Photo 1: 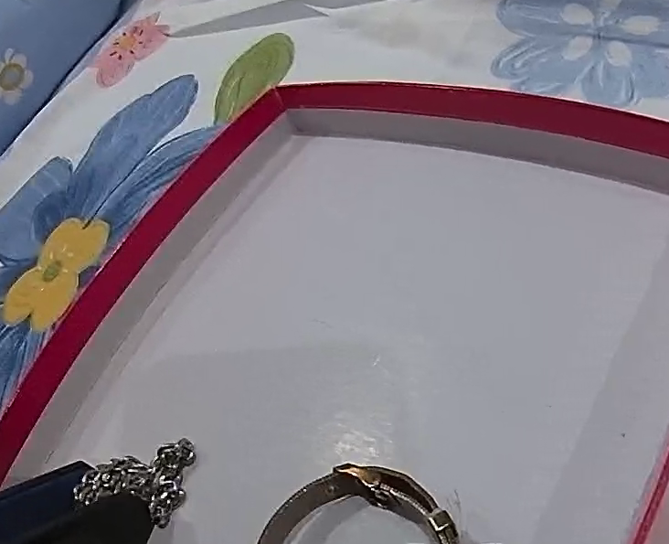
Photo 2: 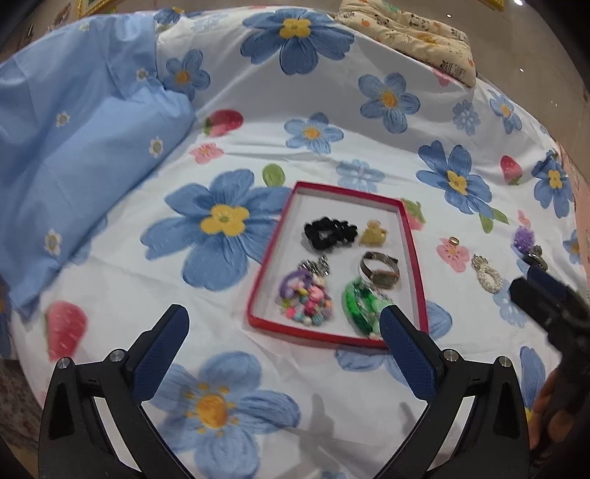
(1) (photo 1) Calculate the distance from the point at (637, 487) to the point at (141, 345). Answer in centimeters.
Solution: A straight line from the point at (637, 487) to the point at (141, 345) would be 18.8 cm long.
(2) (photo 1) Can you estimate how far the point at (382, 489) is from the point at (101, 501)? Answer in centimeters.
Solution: The 3D distance between the point at (101, 501) and the point at (382, 489) comes to 8.5 cm.
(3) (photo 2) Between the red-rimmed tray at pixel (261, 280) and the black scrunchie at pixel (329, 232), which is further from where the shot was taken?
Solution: Checking the black scrunchie at pixel (329, 232) against the red-rimmed tray at pixel (261, 280), the farther from the camera turns out to be the black scrunchie.
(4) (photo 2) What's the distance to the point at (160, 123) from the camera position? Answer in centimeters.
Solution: Along the camera's viewing axis, the point at (160, 123) is 43.4 cm out.
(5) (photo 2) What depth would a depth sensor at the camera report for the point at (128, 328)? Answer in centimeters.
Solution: The scene depth at the point at (128, 328) is 21.4 cm.
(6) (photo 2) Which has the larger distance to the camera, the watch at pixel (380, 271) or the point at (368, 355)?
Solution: Out of the watch at pixel (380, 271) and the point at (368, 355), the one further from the camera is the watch at pixel (380, 271).
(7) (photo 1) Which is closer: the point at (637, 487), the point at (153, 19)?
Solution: Of the point at (153, 19) and the point at (637, 487), the one nearer the lens is the point at (637, 487).
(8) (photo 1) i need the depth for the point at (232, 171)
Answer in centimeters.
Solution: The point at (232, 171) sits 25.9 cm from the camera.
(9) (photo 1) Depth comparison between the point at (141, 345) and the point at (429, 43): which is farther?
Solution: Of the point at (141, 345) and the point at (429, 43), the one sitting further away is the point at (429, 43).
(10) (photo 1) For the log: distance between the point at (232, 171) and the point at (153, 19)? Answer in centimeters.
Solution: From the point at (232, 171) to the point at (153, 19) it is 27.9 cm.
